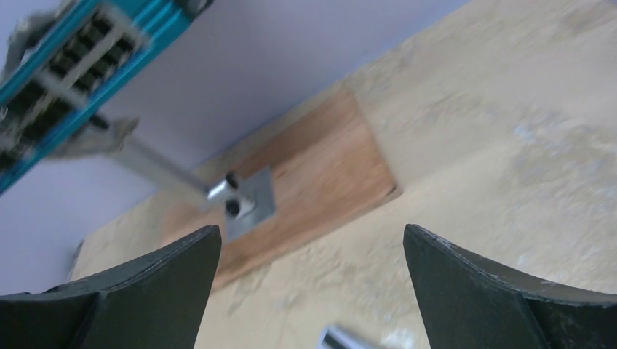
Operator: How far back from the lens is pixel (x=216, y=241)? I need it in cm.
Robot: 13.9 centimeters.
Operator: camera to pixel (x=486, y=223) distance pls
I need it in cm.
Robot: 30.9 centimeters.
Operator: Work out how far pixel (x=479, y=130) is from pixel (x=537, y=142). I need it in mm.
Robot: 59 millimeters.
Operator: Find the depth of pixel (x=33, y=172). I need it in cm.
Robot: 65.0 centimeters.
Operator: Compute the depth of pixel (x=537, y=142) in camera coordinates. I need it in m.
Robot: 0.320 meters.
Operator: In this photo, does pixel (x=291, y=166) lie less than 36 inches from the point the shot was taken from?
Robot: Yes.
